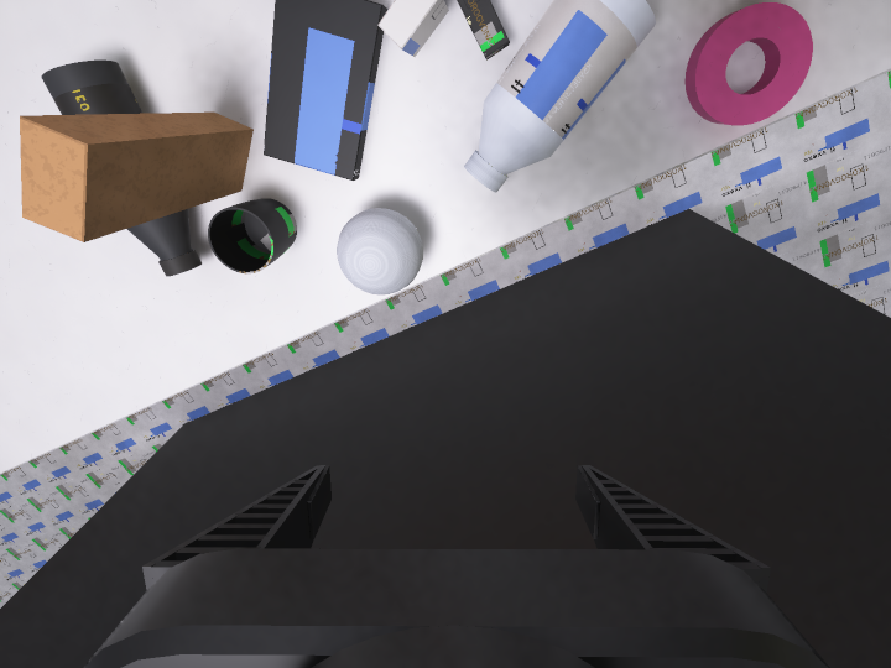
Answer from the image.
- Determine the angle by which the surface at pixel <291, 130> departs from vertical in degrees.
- 90°
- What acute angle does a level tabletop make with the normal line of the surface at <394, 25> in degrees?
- 90°
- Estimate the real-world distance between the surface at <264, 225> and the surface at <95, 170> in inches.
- 4.8 inches
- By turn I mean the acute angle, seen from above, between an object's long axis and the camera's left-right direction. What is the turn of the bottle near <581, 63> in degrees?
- 54°
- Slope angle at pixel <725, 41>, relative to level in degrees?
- 0°
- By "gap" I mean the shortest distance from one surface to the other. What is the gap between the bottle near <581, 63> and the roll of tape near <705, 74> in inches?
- 1.5 inches
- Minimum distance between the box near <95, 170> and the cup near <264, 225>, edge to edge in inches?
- 0.4 inches
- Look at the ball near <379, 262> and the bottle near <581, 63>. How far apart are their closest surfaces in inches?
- 2.3 inches
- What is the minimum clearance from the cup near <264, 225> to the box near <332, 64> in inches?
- 1.4 inches
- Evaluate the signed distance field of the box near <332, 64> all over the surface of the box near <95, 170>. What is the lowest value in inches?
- 0.6 inches
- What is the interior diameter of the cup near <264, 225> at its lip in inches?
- 1.9 inches
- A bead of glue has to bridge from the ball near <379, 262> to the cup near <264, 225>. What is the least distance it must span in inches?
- 1.8 inches
